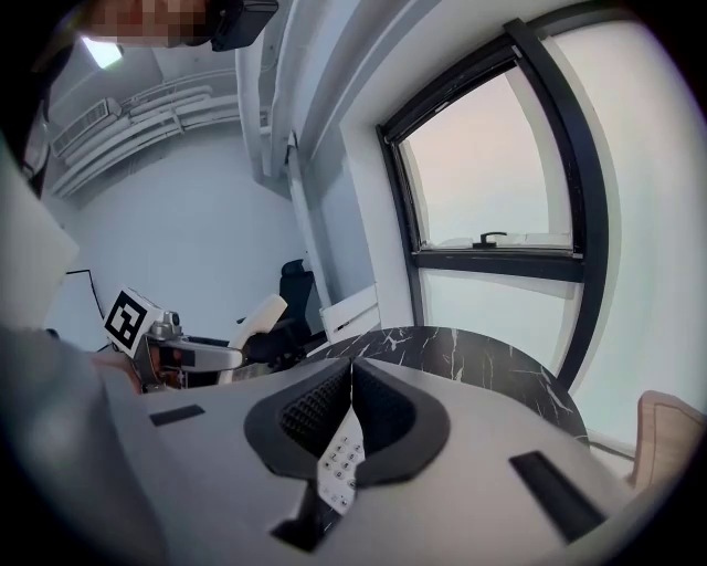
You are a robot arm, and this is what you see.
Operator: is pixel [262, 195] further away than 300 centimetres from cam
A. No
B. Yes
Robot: A.
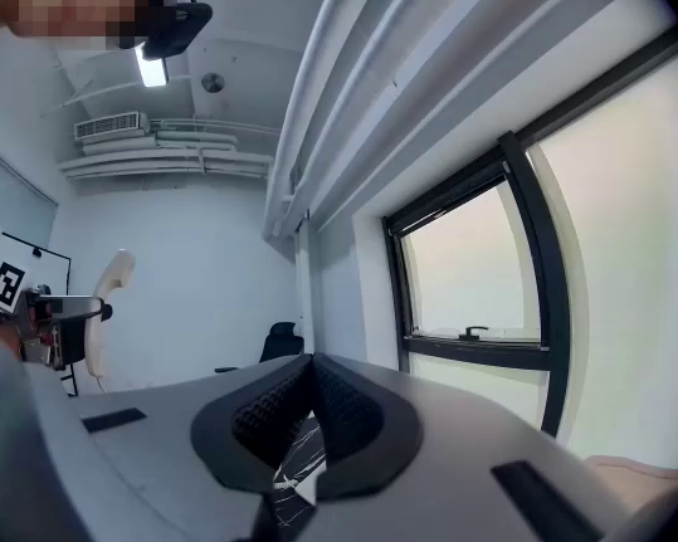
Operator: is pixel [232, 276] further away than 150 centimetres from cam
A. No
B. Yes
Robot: B.
